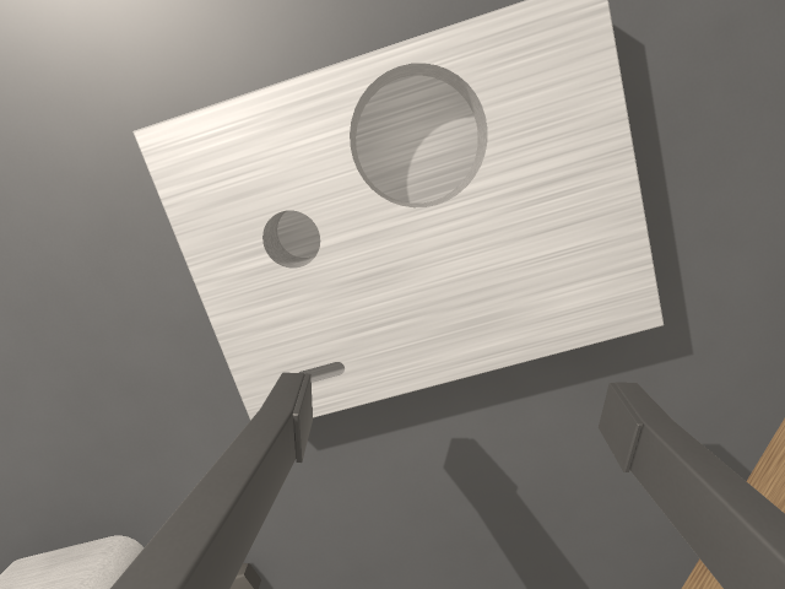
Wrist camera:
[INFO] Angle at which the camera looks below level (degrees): 75
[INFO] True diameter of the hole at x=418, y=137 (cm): 4.3
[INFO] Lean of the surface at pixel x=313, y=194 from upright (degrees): 90
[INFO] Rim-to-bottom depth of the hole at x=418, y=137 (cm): 2.1
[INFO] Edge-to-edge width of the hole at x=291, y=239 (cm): 1.9
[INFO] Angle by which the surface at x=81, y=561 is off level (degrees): 90
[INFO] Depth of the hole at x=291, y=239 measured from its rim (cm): 1.9
